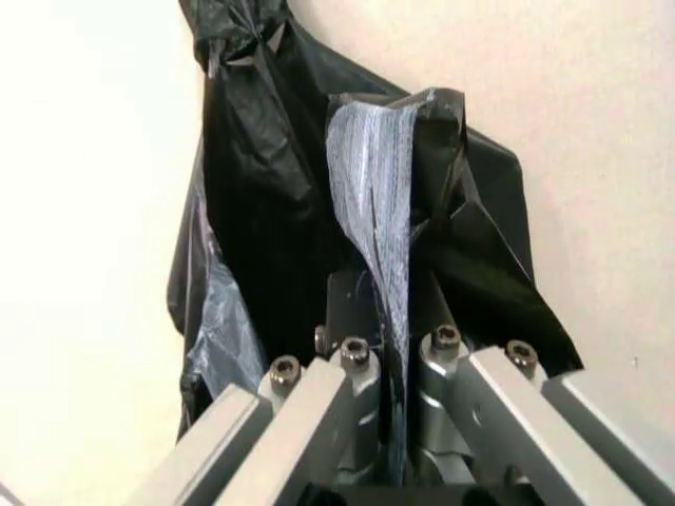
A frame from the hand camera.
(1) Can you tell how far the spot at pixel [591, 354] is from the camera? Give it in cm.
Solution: 30.5 cm, roughly.
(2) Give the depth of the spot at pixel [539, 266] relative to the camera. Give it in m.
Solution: 0.274 m.
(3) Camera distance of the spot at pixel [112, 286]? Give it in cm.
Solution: It's 31.1 cm away.
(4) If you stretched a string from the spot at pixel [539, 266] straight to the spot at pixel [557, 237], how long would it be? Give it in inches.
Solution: 0.8 in or so.
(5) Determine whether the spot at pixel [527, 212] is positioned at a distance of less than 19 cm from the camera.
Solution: no
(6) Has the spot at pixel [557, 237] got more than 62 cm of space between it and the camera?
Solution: no
